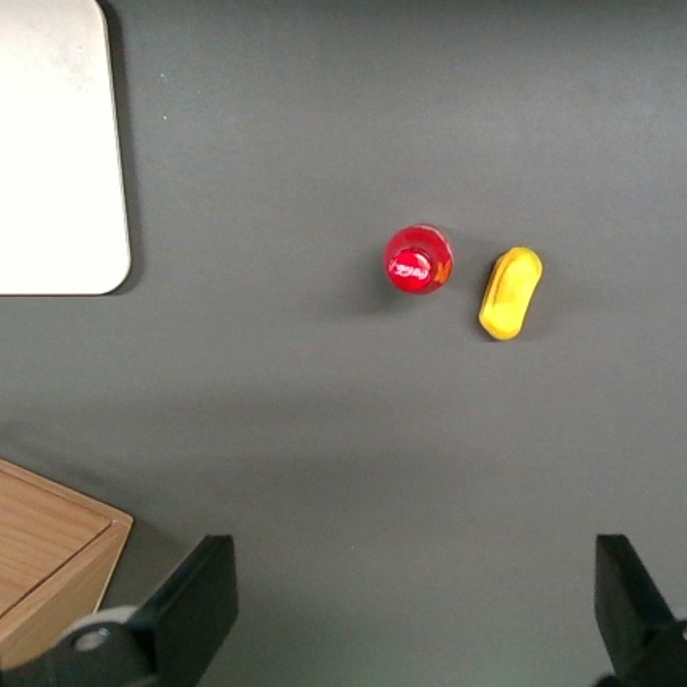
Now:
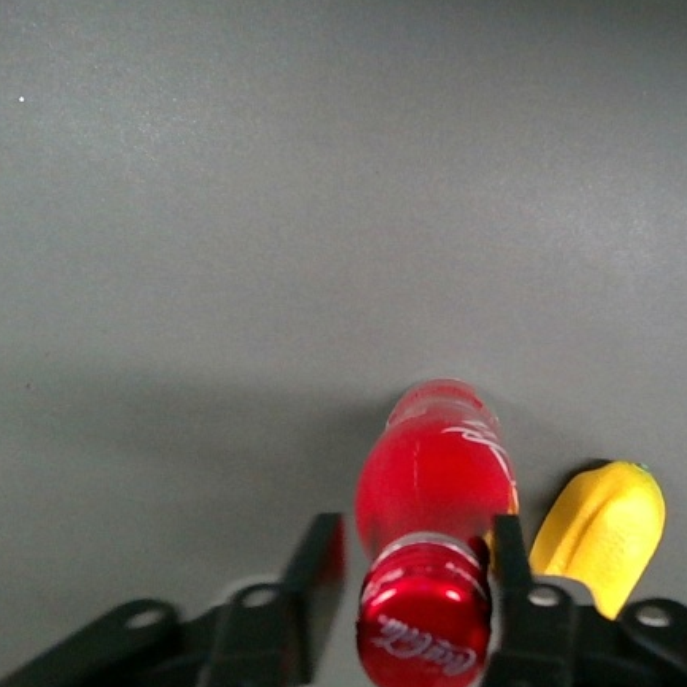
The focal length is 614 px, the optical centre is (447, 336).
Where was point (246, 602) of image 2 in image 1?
on the gripper
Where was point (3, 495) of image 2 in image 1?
[202, 332]
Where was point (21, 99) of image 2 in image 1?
[165, 117]
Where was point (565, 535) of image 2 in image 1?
[491, 287]
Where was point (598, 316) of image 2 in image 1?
[493, 175]
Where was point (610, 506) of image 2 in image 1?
[509, 266]
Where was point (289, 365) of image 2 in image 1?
[336, 233]
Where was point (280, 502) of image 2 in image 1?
[346, 307]
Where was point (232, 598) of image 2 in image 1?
on the gripper
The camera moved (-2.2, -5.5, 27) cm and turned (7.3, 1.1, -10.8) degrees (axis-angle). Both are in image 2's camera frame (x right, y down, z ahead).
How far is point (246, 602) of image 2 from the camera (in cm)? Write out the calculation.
In image 1: it moves with the camera, so can't triangulate
Depth ≈ 10.5 cm
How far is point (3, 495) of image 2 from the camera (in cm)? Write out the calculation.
In image 1: (202, 332)
Lens distortion: small
Corrected for the turn = (202, 332) rotated by (-7.3, -1.1, 10.8) degrees = (185, 363)
Shift in x = 185 − 3 = 182 px
Pixels from centre = 185 − 447 = -262 px
Depth = (focal length × move right − pixels from centre × move ahead) / shift = (614 × (-2.2) − (-262) × 27) / 182 = (-1350.8 − (-7074)) / 182 = 5723.2 / 182 = 31.4 cm
